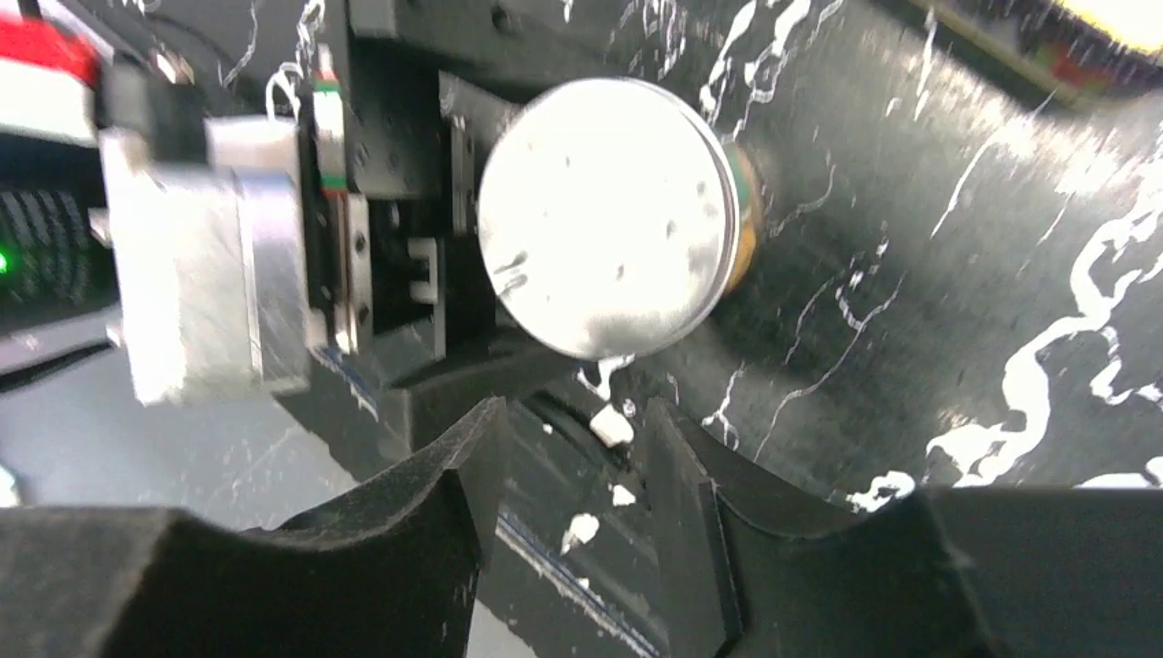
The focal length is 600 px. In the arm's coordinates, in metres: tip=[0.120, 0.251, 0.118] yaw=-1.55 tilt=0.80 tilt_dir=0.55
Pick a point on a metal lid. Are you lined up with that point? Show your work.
Metal lid: at (608, 229)
Spot straight below the gripper: (693, 334)
Error right in the picture ≈ -0.007 m
Error up in the picture ≈ 0.044 m
Picture right, in the arm's axes = (cos(yaw), sin(yaw)) = (cos(-1.55), sin(-1.55)) = (0.021, -1.000)
Picture up, in the arm's axes = (-sin(yaw), cos(yaw)) = (1.000, 0.021)
Move = error right * picture right + error up * picture up = -0.007 * (0.021, -1.000) + 0.044 * (1.000, 0.021) = (0.044, 0.008) m
Target = tip + move = (0.120, 0.251) + (0.044, 0.008) = (0.164, 0.259) m
Distance to move = sqrt(0.044^2 + 0.008^2) = 0.045 m
Lined up (within 0.02 m)? 0.045 >= 0.02, so no
